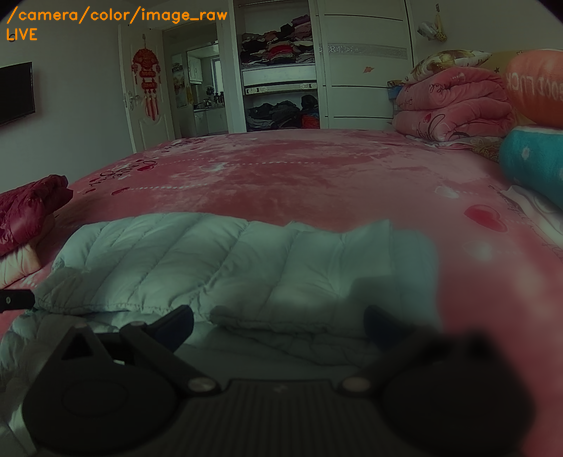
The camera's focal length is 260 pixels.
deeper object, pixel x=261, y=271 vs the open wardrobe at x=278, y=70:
The open wardrobe at x=278, y=70.
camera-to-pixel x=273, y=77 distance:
198.4 cm.
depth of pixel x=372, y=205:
36.7 cm.
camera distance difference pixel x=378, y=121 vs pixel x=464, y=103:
135.1 cm.
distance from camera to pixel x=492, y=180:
44.7 cm.
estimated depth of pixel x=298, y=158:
62.6 cm.
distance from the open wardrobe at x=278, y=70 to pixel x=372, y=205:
218.8 cm.
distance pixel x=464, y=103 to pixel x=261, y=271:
99.3 cm.
